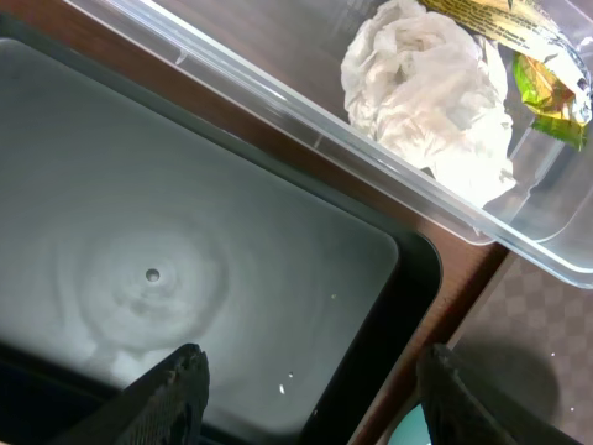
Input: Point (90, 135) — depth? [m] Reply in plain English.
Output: Relative to the camera, point (90, 135) sits at a depth of 0.218 m.
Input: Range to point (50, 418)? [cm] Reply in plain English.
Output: The camera is separated from point (50, 418) by 22.2 cm.
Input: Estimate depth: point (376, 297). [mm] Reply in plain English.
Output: From the lens, point (376, 297) is about 242 mm away.
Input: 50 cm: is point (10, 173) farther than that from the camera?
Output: no
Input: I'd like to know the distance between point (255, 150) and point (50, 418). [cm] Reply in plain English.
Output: Taking depth into account, point (255, 150) and point (50, 418) are 18.4 cm apart.
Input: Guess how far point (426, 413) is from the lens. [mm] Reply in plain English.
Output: From the viewpoint of this photo, point (426, 413) is 90 mm away.
